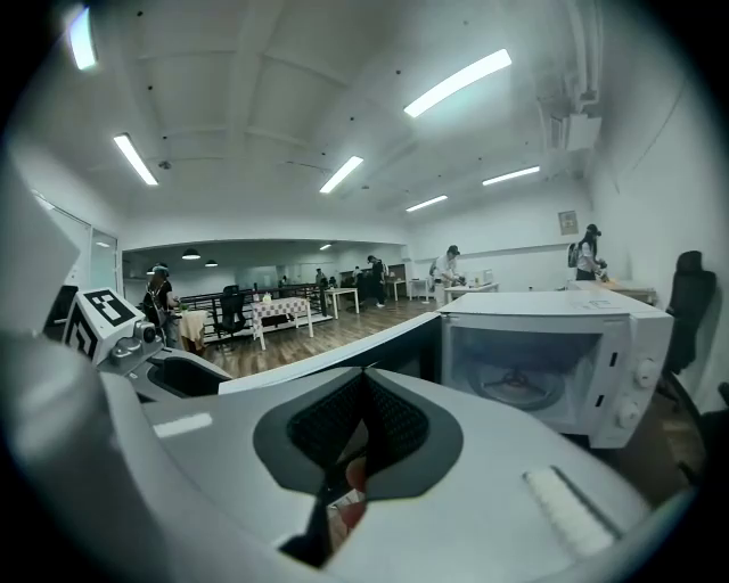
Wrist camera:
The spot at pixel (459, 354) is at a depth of 30.9 centimeters.
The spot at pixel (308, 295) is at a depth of 494.2 centimeters.
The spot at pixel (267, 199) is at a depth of 342.9 centimeters.
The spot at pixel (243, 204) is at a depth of 314.2 centimeters.
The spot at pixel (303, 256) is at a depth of 555.9 centimeters.
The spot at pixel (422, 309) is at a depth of 460.8 centimeters.
